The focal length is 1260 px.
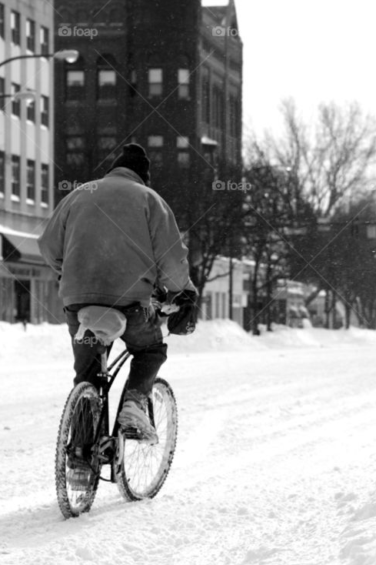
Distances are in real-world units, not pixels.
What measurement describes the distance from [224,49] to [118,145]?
13520mm

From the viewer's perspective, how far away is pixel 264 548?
4.73m

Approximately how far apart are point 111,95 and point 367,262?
29.8 m

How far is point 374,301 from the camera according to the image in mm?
62211

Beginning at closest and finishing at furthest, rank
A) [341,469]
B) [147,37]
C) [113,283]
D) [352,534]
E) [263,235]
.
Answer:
[352,534] < [113,283] < [341,469] < [263,235] < [147,37]

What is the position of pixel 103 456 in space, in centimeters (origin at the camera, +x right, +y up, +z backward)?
(-40, -81, -588)

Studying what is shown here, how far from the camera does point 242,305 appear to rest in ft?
249

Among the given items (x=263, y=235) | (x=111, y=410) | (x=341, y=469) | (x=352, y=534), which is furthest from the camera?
(x=263, y=235)

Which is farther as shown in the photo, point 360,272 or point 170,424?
point 360,272

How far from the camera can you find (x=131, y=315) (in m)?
5.96

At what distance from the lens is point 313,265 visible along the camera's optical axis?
162 feet

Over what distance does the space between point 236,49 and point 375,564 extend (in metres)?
77.0

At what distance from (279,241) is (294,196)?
416 centimetres

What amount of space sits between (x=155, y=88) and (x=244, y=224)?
101ft

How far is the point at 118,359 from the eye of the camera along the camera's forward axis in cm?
619

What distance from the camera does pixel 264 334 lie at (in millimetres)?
49608

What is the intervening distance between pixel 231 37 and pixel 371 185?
20.9 meters

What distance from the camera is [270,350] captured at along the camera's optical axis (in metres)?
38.8

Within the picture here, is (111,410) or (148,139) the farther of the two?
(148,139)

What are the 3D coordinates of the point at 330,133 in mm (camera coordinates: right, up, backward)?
(6753, 7063, -60047)

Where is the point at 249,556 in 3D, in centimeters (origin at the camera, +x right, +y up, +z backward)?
(23, -101, -466)

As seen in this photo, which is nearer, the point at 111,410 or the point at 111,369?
the point at 111,369

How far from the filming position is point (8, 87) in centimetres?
5167
